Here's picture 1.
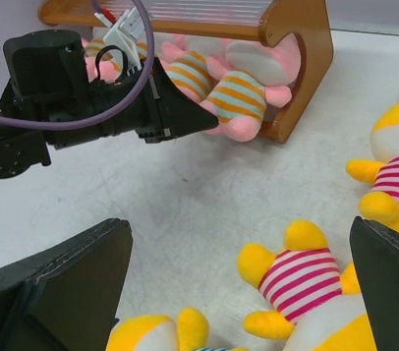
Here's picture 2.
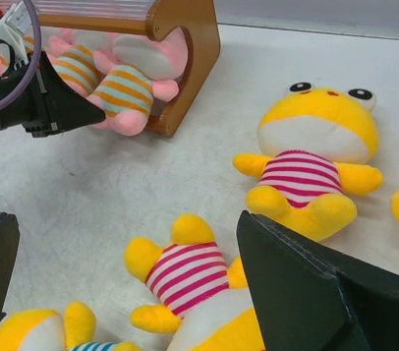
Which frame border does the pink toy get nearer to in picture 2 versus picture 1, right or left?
left
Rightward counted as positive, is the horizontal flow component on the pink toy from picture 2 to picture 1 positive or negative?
positive
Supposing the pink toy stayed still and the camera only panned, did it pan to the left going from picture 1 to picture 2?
no
